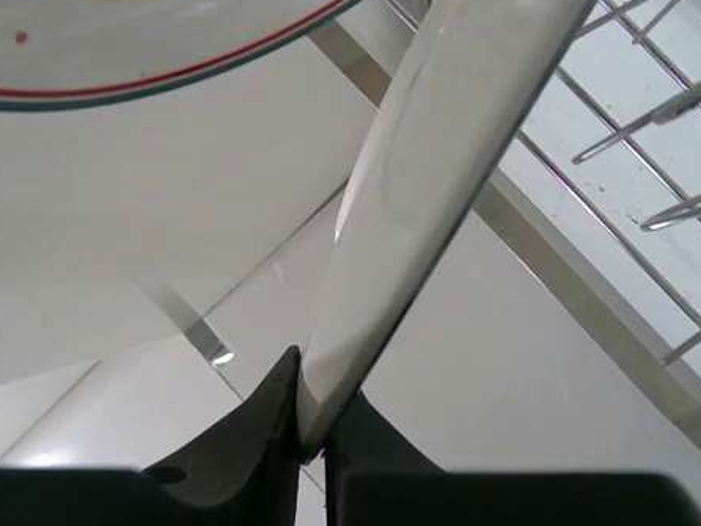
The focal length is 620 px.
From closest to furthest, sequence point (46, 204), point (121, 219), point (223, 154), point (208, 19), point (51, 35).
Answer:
point (51, 35) → point (208, 19) → point (46, 204) → point (121, 219) → point (223, 154)

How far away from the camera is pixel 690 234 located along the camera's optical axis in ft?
1.45

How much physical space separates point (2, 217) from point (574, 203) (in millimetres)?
544

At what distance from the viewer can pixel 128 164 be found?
451 mm

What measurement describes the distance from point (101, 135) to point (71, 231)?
0.10 meters

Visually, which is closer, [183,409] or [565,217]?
[565,217]

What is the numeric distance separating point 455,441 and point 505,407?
0.10 metres

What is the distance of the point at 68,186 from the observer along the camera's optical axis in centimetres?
41.6

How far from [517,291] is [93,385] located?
0.71 m

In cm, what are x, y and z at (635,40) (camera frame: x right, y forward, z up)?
(13.8, 30.1, 10.8)

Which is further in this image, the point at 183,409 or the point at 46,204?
the point at 183,409

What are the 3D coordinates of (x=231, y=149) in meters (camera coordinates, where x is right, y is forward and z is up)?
(-0.110, 0.571, 0.104)

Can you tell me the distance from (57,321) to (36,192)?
0.21 m

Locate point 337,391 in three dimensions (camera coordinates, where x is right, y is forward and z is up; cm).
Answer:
(-0.2, 10.5, -2.2)

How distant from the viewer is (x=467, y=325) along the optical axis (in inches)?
38.36

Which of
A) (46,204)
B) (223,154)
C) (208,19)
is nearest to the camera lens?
(208,19)

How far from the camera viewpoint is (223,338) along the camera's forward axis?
1.00 m

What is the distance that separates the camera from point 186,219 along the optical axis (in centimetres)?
62.0

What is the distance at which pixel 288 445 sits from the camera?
3.35 inches

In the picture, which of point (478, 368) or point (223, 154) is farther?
point (478, 368)

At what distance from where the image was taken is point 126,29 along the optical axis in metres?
0.20

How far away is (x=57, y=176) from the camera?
397 mm

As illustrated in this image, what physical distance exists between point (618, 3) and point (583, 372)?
0.76 m
